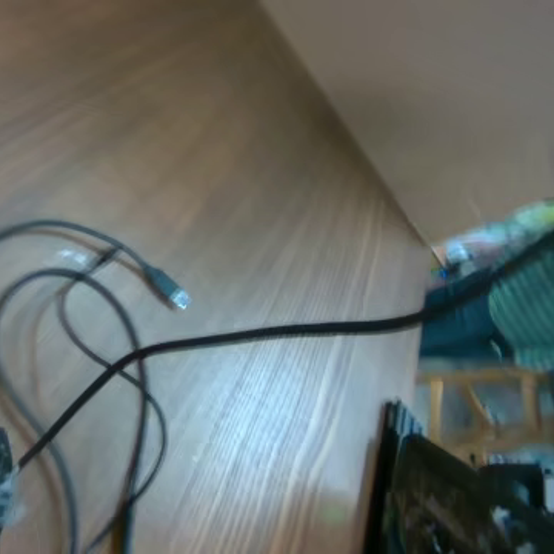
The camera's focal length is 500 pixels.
Forward gap along the gripper's pointing direction between gripper tips and the small plug at [170, 291]?
=> Roughly 30.1 centimeters
Is the small plug at [170, 291] positioned to the left or right of the gripper in this frame?
=> Left
